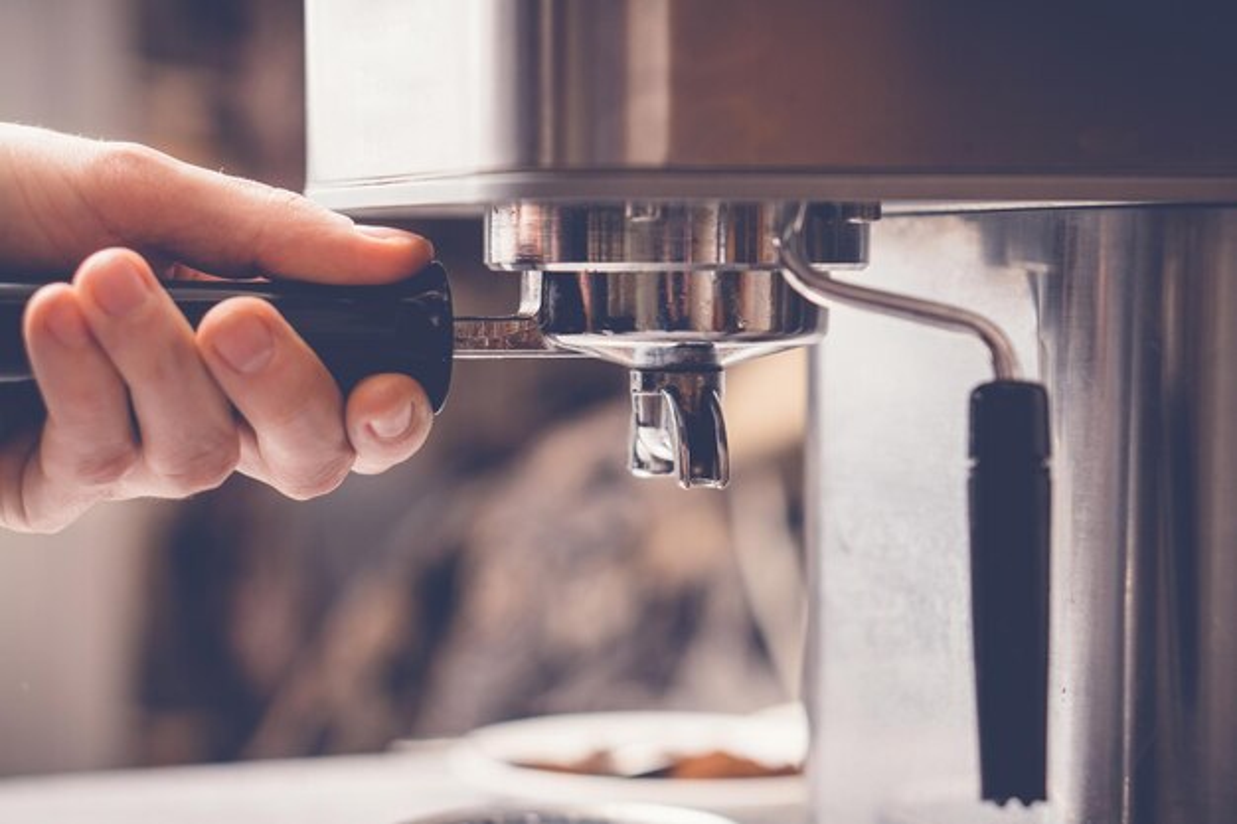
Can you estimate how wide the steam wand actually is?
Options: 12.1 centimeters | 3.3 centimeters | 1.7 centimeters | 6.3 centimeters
1.7 centimeters

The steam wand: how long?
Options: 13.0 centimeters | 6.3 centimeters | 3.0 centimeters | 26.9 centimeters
13.0 centimeters

